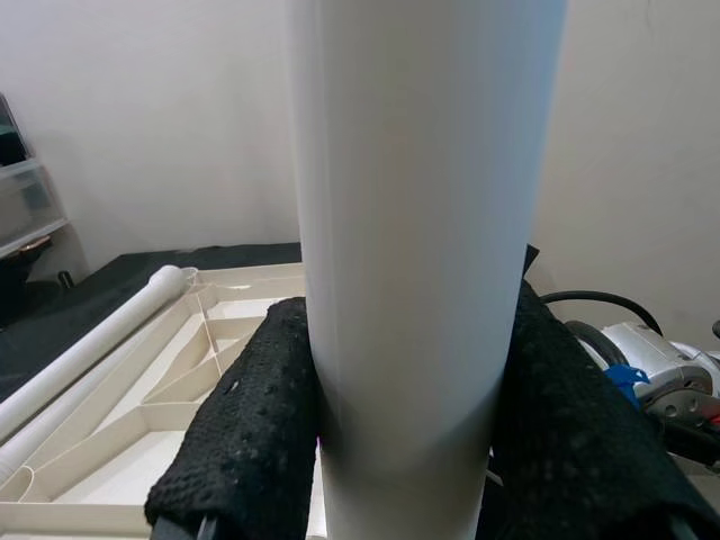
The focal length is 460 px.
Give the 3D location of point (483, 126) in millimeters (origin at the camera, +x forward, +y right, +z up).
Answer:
(62, 16, 20)

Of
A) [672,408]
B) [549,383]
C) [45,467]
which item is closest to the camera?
[549,383]

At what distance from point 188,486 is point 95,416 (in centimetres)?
47.9

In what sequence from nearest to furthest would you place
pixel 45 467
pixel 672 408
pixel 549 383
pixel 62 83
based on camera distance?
pixel 549 383
pixel 672 408
pixel 45 467
pixel 62 83

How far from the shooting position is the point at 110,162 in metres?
0.888

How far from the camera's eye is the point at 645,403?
25.1 centimetres

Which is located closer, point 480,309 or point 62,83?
point 480,309

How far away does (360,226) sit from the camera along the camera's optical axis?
0.058 m

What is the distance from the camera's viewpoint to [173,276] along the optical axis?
2.342 feet

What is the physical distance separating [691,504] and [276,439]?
0.172 ft

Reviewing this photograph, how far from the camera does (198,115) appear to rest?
82.5cm

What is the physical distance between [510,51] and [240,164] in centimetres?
84.2

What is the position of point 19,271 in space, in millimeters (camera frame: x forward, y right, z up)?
(844, -639, 0)

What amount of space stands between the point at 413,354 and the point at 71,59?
1007mm

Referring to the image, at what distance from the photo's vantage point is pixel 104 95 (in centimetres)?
83.6

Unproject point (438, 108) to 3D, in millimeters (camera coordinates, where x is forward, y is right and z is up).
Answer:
(61, 10, 22)

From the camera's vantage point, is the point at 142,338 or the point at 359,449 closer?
the point at 359,449

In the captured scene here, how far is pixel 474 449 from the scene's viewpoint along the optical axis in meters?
0.073

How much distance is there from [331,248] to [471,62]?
32 millimetres

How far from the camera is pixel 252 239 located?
0.915 m

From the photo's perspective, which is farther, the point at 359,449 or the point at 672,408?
the point at 672,408

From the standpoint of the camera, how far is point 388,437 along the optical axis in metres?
0.069

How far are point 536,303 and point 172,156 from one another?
90.7cm
